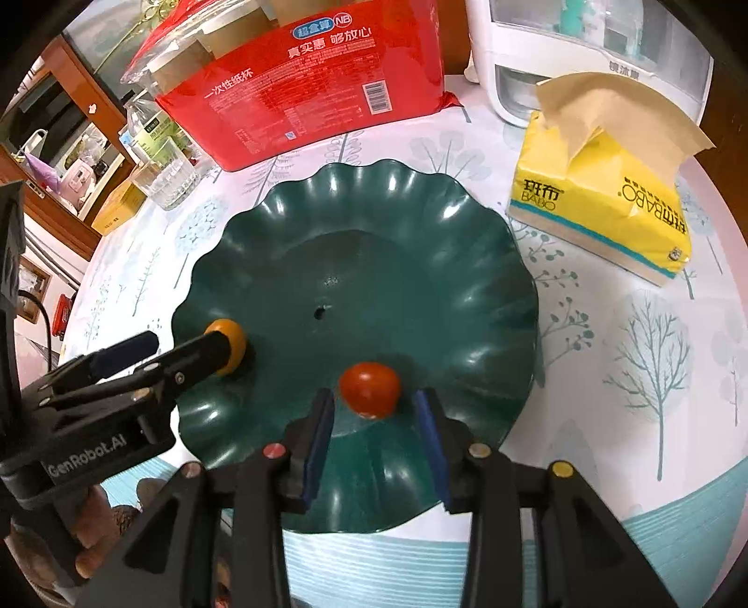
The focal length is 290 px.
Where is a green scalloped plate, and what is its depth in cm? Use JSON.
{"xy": [380, 262], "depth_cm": 17.8}
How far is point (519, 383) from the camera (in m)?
0.117
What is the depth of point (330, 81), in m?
0.194
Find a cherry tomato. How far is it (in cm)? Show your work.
Pixel: (370, 387)
Opposite edges: (339, 378), (398, 399)
Apparent size = √((398 - 339)² + (399 - 378)²) = 63 px
True size ≈ 3.0 cm
Distance from the camera = focal length · true size / apparent size = 290 · 3.0 / 63 = 13.8 cm
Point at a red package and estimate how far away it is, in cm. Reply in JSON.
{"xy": [341, 76], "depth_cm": 19.0}
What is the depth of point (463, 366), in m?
0.139
